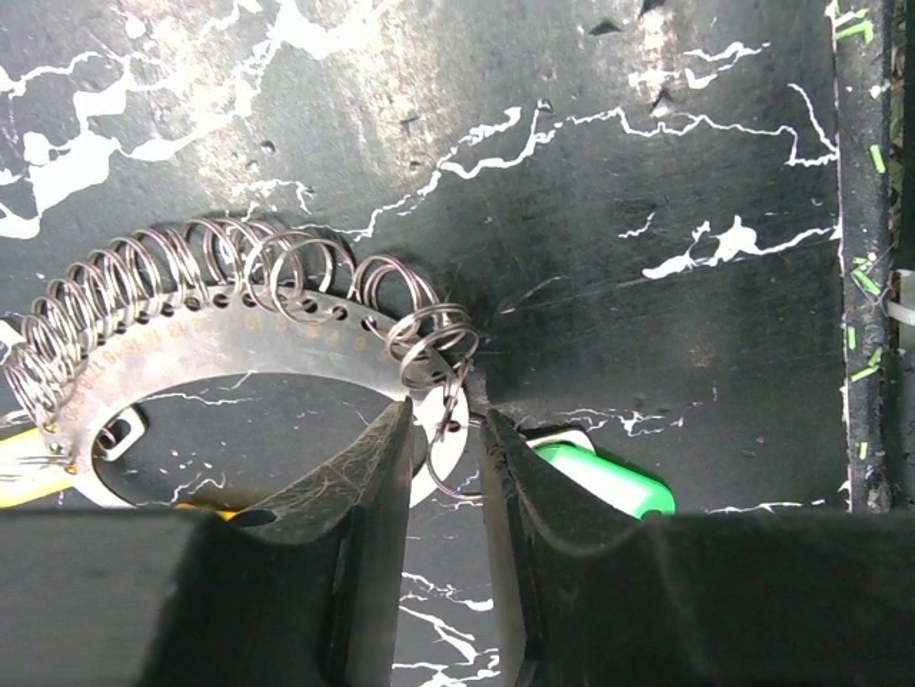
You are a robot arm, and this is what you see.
the green-tagged key offset left or right = right by 6 cm
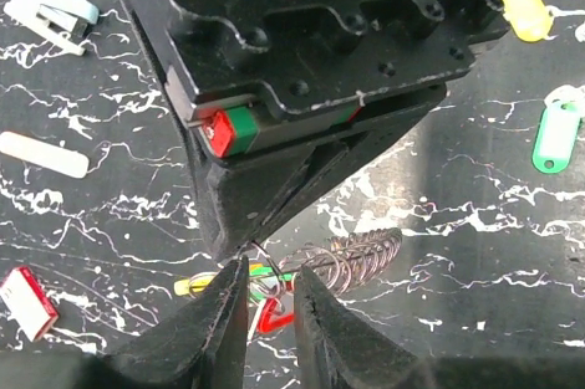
the yellow-tagged key @ (528, 15) offset left or right = right by 18 cm
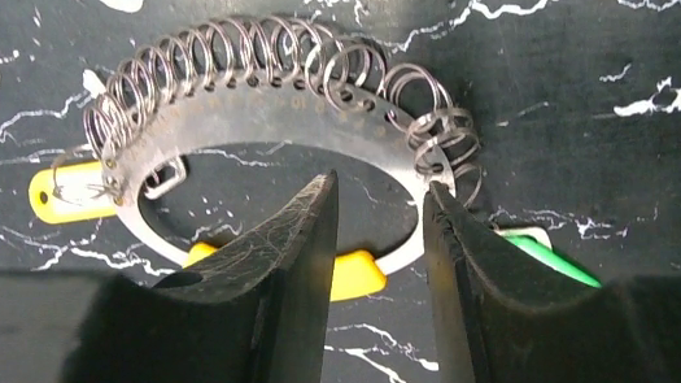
the yellow tag @ (83, 201) offset left or right = left by 12 cm
